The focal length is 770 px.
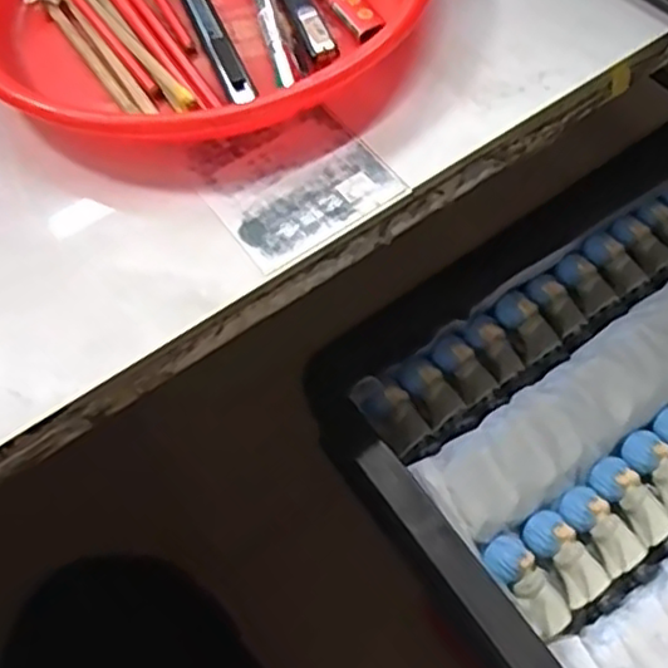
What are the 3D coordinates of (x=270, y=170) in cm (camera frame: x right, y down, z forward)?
(-3.1, -8.0, 37.1)

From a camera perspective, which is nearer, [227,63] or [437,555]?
[227,63]

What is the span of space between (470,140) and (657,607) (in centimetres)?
27.8

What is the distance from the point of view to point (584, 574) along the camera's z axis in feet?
1.46

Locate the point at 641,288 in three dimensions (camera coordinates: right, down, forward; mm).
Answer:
(214, -32, 536)

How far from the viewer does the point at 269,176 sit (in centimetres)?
36.9

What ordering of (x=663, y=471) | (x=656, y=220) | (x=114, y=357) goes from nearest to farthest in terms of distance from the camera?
(x=114, y=357)
(x=663, y=471)
(x=656, y=220)

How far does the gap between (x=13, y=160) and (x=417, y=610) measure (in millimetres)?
730

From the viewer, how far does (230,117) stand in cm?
35.2

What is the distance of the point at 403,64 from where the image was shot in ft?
1.31

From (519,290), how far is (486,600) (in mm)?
219

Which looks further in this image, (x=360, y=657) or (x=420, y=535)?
(x=360, y=657)

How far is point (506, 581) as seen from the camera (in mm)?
455

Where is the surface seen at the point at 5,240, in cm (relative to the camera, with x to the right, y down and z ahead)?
(-15.4, -4.4, 36.3)

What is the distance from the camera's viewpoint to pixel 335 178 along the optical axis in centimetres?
36.6

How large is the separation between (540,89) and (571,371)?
0.665 ft

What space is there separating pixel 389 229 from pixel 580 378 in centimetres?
20.8

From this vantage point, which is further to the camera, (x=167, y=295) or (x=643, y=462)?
(x=643, y=462)

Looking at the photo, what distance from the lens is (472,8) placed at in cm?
41.8

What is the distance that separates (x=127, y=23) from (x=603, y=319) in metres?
0.36

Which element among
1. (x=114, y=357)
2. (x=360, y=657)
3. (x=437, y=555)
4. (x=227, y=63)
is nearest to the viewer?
(x=114, y=357)

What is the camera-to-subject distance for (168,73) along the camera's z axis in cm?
39.6

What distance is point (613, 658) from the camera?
42.7 cm
